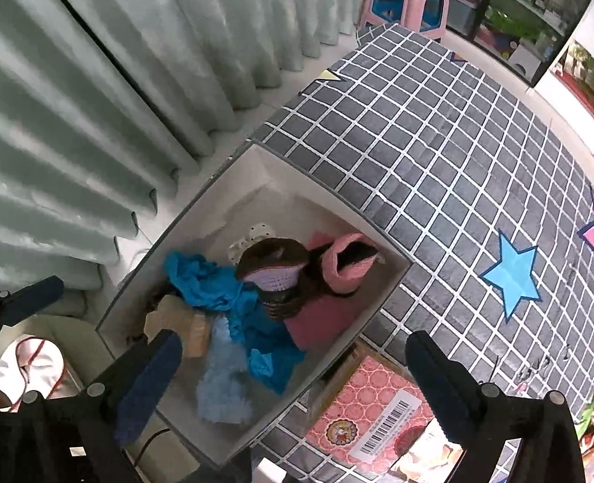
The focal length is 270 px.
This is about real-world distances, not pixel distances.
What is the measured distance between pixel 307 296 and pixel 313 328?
0.036 meters

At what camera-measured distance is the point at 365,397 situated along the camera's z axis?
0.160 m

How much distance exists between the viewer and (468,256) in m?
0.316

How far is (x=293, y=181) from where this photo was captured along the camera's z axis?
0.299 m

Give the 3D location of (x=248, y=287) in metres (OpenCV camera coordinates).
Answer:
(-0.052, 0.050, 0.287)

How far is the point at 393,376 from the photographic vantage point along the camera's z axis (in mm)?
162

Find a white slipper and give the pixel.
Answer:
(32, 366)

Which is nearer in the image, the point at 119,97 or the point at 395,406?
the point at 395,406

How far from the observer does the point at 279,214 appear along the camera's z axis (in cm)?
34.5

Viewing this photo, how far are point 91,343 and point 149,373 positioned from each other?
35.52 inches

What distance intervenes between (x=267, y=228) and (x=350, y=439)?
258 millimetres

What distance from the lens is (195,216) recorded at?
0.277 metres

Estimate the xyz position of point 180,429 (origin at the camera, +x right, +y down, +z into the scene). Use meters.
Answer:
(-0.119, 0.190, 0.208)

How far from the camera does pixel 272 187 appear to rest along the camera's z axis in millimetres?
353

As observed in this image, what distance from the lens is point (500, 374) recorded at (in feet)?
0.892

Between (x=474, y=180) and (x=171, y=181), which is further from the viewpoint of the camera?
(x=171, y=181)

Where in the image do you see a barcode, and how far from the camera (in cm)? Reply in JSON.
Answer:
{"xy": [384, 427], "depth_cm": 15.2}

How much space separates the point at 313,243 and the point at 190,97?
766mm
